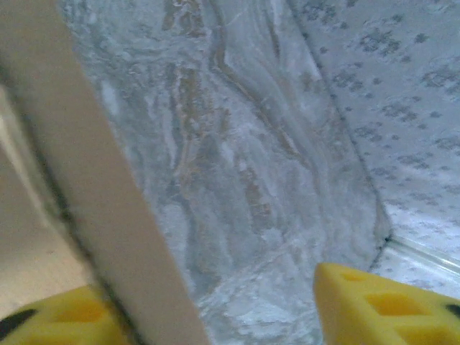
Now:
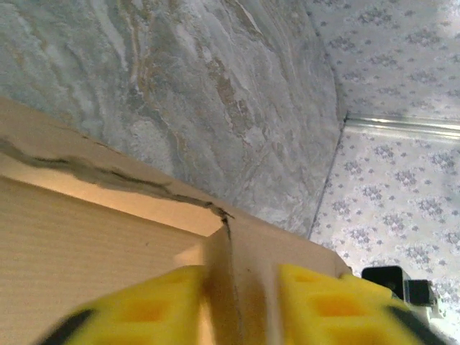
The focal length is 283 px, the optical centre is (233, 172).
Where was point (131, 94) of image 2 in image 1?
[171, 184]
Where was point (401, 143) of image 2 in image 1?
[444, 284]
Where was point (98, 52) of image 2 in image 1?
[156, 154]
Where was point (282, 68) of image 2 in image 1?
[316, 184]
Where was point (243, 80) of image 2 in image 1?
[272, 188]
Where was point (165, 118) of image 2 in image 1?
[192, 206]
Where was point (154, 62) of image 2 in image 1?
[196, 165]
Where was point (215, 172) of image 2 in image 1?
[224, 257]
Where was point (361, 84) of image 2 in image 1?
[405, 212]
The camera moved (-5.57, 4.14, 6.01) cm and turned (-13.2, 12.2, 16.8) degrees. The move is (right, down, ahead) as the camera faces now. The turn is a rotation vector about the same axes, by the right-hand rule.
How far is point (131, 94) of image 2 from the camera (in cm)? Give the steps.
Match in image 1: (171, 184)
Lens distortion: small
Corrected for the turn = (171, 184) rotated by (13.2, -12.2, -16.8) degrees = (100, 146)
Shift in y = 146 - 94 = 52 px
Pixels from centre = 146 - 172 = -26 px
Depth = (focal length * move down - pixels from centre * move ahead) / shift = (283 * 4.14 - (-26) * 6.01) / 52 = (1171.62 - (-156.26)) / 52 = 1327.88 / 52 = 25.5 cm
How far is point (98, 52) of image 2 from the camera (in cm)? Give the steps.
Match in image 1: (156, 154)
Lens distortion: small
Corrected for the turn = (156, 154) rotated by (13.2, -12.2, -16.8) degrees = (70, 118)
Shift in y = 118 - 52 = 66 px
Pixels from centre = 118 - 172 = -54 px
Depth = (focal length * move down - pixels from centre * move ahead) / shift = (283 * 4.14 - (-54) * 6.01) / 66 = (1171.62 - (-324.54)) / 66 = 1496.16 / 66 = 22.7 cm
